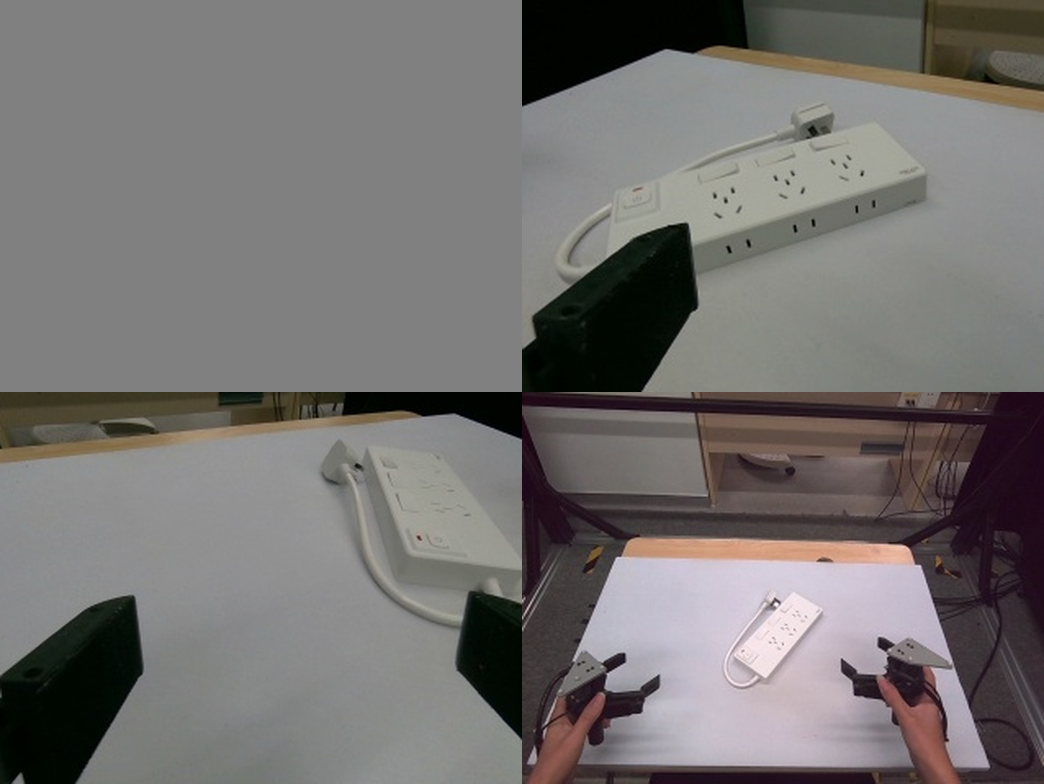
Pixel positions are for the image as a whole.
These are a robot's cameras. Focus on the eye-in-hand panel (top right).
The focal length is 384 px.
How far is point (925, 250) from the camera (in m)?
0.241
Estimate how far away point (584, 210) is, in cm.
30.5
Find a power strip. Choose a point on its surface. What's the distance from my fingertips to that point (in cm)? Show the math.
Where the fingertips would meet: at (867, 232), depth ≈ 11.2 cm
Power strip: at (773, 199), depth ≈ 25.5 cm
Forward = object depth - fingertip depth = 25.5 - 11.2 = 14.3 cm
Right of the fingertips ≈ -5.1 cm
Down from the fingertips ≈ -1.4 cm
Total distance = √(forward² + right² + down²) = √(14.3² + (-5.1)² + (-1.4)²) = 15.2 cm
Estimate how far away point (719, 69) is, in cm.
53.3
